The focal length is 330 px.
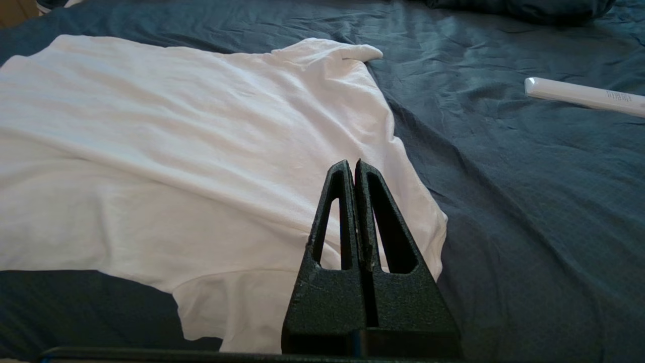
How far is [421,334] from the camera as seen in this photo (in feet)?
0.221

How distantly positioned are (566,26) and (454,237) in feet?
2.571

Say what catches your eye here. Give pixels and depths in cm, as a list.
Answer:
- garment [176,152]: 37.5 cm

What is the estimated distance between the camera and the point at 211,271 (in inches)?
10.89

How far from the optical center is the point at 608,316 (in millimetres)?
259

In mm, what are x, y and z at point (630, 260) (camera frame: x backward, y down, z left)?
(-291, 70, -277)

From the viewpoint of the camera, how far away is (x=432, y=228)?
29.6 cm

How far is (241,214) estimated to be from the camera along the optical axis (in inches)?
12.03

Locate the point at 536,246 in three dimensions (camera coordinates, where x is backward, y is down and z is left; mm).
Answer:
(-308, 61, -203)

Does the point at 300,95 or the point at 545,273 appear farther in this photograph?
the point at 300,95

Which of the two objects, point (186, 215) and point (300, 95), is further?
point (300, 95)

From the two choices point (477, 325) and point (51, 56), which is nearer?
point (477, 325)

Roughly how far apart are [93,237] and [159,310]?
9.8 cm

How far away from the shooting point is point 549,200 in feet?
1.117

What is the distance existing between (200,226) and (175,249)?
0.029 meters

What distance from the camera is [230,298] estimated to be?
10.65 inches

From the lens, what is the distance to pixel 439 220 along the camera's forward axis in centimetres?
30.7

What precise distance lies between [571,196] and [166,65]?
0.607 m
